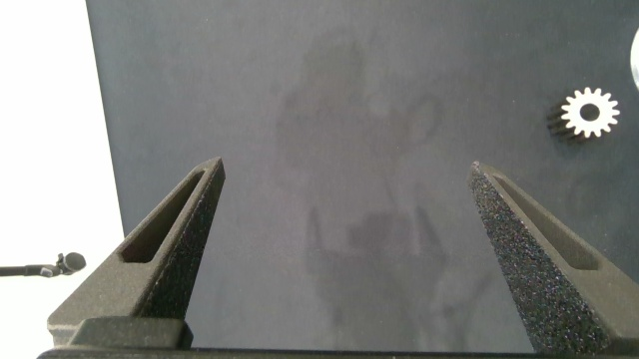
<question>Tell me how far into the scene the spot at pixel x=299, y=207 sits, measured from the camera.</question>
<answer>It's about 0.327 m away.</answer>
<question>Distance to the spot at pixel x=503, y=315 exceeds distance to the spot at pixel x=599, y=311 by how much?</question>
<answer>0.221 m behind.</answer>
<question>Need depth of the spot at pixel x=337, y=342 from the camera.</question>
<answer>Its depth is about 0.310 m.</answer>
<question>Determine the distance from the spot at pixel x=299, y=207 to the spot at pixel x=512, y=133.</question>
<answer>Looks like 0.214 m.</answer>
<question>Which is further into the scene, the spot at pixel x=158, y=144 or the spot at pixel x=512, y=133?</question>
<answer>Probably the spot at pixel x=158, y=144.</answer>
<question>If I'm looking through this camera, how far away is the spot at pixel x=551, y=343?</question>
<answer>0.079 m from the camera.</answer>
